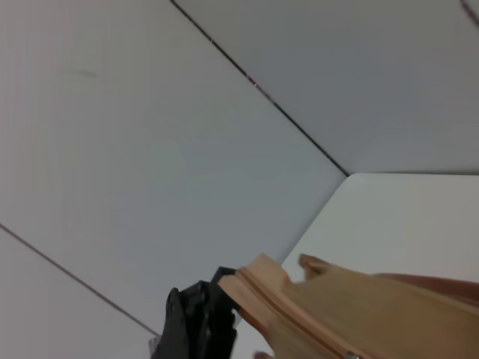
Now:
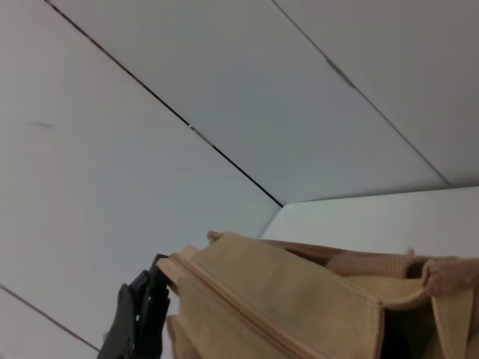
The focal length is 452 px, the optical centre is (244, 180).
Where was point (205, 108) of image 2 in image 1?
[270, 59]
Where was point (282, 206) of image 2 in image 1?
[348, 175]
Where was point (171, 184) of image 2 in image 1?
[225, 146]
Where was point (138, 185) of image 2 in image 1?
[189, 146]
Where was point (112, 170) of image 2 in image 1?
[161, 129]
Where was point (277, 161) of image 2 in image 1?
[352, 126]
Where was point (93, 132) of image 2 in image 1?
[141, 83]
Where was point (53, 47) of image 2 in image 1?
out of view
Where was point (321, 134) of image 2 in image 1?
[421, 99]
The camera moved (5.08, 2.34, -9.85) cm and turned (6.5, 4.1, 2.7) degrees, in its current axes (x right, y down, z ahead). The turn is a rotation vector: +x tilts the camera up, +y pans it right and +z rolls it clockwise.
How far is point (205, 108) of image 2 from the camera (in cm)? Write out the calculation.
In image 1: (270, 59)
Lens distortion: small
Corrected for the turn = (270, 59) rotated by (-6.5, -4.1, -2.7) degrees = (233, 112)
Disparity in x = 233 - 205 = 28 px
Pixels from centre = 233 - 244 = -11 px
Depth = (focal length · move right - pixels from centre · move ahead) / disparity = (452 · 5.08 - (-11) · (-9.85)) / 28 = (2296.16 - 108.35) / 28 = 2187.81 / 28 = 78.1 cm
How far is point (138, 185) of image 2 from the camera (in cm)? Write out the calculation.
In image 1: (189, 146)
Lens distortion: small
Corrected for the turn = (189, 146) rotated by (-6.5, -4.1, -2.7) degrees = (156, 201)
Disparity in x = 156 - 138 = 18 px
Pixels from centre = 156 - 244 = -88 px
Depth = (focal length · move right - pixels from centre · move ahead) / disparity = (452 · 5.08 - (-88) · (-9.85)) / 18 = (2296.16 - 866.8) / 18 = 1429.36 / 18 = 79.4 cm
